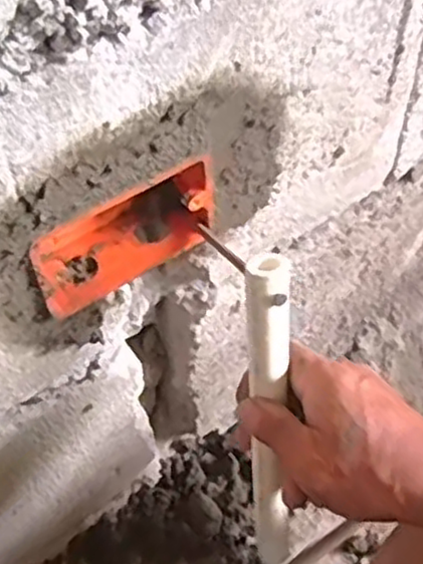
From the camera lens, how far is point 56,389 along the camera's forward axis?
0.443 meters

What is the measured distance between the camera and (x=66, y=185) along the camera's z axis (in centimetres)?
32.7

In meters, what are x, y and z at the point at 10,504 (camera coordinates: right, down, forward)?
(-0.142, 0.158, 0.508)

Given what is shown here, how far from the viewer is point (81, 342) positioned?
1.352 ft

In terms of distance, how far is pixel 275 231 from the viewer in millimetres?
472

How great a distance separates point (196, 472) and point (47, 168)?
39.5cm

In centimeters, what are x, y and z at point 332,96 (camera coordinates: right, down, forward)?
(6.6, -10.2, 41.1)

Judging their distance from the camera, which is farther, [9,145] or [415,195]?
[415,195]

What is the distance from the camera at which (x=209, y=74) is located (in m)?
0.338

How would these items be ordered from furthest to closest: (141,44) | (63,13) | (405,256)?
(405,256), (141,44), (63,13)

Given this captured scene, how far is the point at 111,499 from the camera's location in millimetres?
606

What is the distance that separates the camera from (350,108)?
428 mm

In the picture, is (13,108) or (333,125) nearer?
(13,108)

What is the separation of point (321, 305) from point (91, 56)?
0.348 meters

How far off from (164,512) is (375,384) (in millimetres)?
307

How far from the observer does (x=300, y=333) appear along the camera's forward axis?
62.0cm

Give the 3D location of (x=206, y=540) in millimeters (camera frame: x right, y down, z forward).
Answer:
(-4, 215, 602)

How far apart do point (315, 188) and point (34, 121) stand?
0.219 metres

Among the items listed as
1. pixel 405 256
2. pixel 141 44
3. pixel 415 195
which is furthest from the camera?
pixel 405 256

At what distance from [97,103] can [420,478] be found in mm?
219

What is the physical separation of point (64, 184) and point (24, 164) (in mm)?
25

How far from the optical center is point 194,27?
313 mm

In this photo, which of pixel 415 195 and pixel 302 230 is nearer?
pixel 302 230
